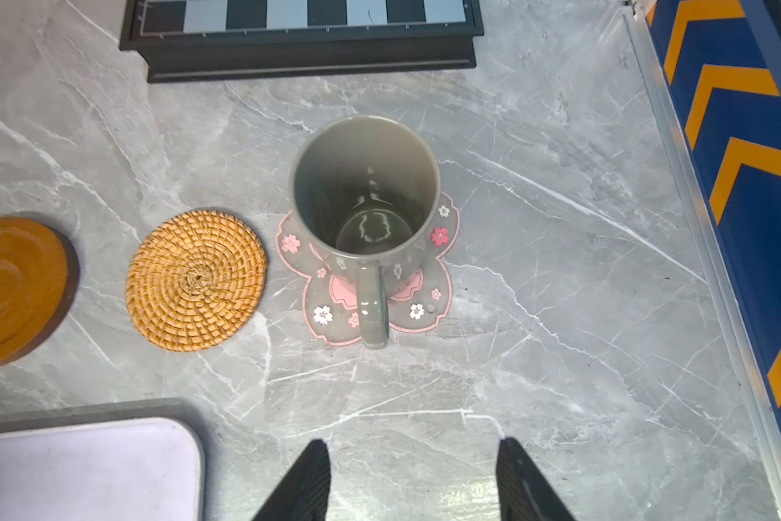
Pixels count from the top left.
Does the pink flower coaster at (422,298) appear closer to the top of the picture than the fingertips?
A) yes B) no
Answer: A
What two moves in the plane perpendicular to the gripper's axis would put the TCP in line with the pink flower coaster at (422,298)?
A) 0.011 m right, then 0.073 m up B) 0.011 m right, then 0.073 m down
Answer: B
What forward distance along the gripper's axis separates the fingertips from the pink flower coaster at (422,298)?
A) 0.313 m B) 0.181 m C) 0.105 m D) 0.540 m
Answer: B
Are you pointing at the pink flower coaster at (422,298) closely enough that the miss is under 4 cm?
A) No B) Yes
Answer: A
